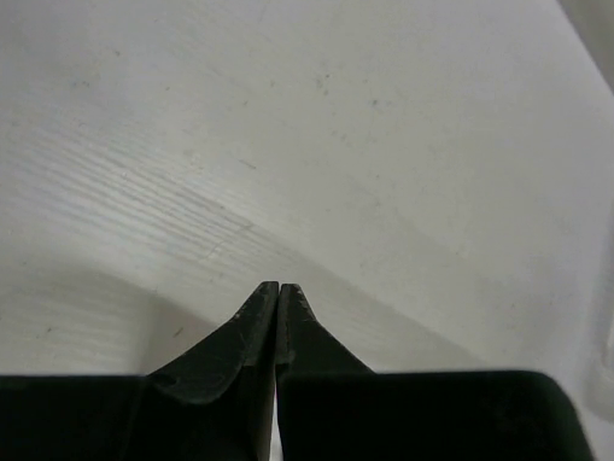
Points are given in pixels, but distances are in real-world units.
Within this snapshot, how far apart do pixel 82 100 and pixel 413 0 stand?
8.64 inches

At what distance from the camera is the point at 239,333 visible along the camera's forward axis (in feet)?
0.322

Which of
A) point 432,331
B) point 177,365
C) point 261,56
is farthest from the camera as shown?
point 432,331

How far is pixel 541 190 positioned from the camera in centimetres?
43.1

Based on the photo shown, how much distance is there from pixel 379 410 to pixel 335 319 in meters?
0.251

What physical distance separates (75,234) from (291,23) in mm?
151

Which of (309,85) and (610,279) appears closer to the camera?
(309,85)

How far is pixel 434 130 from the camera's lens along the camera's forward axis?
327 millimetres

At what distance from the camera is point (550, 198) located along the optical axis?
0.445 metres

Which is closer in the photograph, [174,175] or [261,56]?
[174,175]

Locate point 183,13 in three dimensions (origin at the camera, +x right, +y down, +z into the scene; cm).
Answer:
(-5.5, -9.6, 20.8)

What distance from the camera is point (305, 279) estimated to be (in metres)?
0.262

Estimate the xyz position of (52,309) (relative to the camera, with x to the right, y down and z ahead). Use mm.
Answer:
(-101, 31, 181)

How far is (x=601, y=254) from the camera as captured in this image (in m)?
0.534

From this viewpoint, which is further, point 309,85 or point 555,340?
point 555,340

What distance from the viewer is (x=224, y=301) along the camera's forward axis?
0.230 meters

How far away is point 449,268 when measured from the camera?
1.144 ft

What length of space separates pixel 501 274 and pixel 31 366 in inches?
13.72

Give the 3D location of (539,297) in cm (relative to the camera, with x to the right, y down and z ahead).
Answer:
(21.9, 6.3, 44.5)

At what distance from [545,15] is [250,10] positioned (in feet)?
1.018

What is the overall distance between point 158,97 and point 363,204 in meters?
0.136

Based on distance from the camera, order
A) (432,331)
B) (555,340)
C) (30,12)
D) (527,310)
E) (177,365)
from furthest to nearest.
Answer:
(555,340)
(527,310)
(432,331)
(30,12)
(177,365)

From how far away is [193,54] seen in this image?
212 millimetres
